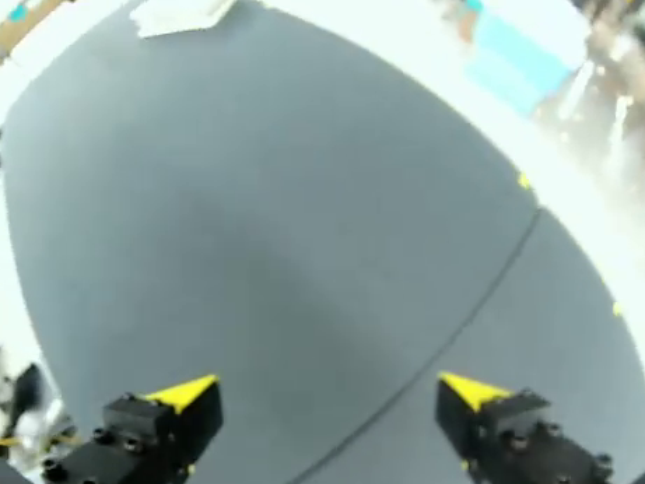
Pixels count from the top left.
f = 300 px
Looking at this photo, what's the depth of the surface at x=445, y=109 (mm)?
380 mm

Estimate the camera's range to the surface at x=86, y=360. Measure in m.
0.263 m

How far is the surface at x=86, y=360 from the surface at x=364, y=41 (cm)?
62.8 cm

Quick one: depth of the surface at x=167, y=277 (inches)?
11.7 in

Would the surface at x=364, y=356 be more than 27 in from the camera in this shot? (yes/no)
no

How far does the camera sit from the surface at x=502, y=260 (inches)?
12.3 in

